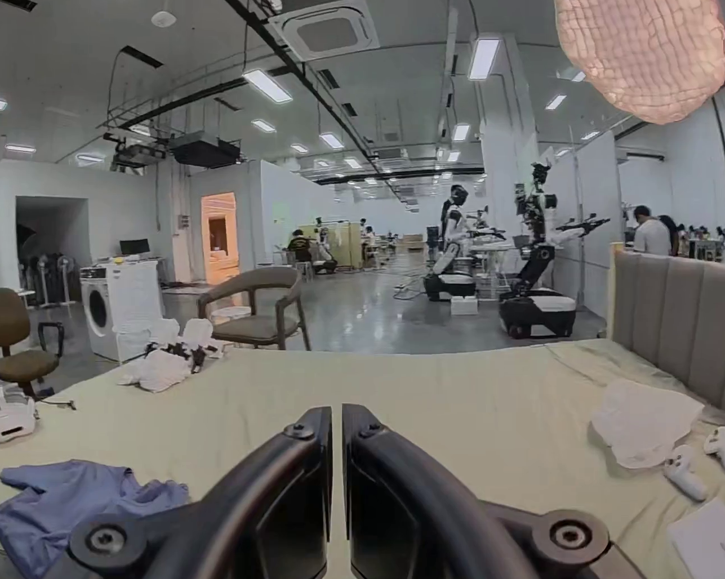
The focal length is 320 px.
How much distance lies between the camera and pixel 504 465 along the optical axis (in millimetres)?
538

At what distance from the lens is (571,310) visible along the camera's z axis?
7.910ft

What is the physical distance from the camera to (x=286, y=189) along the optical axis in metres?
7.726

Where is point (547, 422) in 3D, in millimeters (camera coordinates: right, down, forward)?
(441, 321, 645)

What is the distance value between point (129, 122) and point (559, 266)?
26.519 ft

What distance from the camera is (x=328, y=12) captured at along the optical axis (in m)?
2.411

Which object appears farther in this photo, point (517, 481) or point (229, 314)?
point (229, 314)

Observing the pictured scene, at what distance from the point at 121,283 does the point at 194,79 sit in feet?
20.035

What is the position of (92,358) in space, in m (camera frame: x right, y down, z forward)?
(-2.529, 0.705, 2.262)

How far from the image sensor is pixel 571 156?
9.767 ft

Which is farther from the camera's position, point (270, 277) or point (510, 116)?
point (510, 116)

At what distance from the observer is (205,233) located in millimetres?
7349

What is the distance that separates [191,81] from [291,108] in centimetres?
263.5

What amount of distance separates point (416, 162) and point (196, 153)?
5739mm

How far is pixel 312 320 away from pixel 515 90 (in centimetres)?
586.9

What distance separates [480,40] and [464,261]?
3.050 m

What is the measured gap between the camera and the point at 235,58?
206.88 inches

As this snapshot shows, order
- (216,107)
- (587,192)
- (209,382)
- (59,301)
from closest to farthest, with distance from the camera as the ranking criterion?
1. (209,382)
2. (587,192)
3. (59,301)
4. (216,107)

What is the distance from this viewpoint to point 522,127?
529.6cm

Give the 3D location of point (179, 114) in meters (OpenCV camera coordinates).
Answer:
(-4.575, -4.381, 6.358)

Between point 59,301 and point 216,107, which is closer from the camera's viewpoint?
point 59,301

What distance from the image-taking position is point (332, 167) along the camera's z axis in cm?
816.2

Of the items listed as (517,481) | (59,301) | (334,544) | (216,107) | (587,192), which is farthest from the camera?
(216,107)
